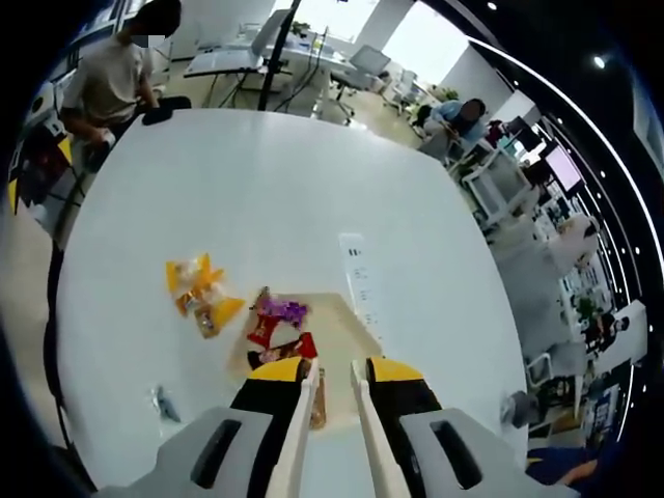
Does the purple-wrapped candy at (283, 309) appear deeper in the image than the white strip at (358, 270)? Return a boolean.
False

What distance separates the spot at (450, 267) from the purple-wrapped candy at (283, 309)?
About 432 mm

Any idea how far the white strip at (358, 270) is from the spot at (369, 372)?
About 303 mm

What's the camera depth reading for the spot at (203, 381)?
About 214 mm

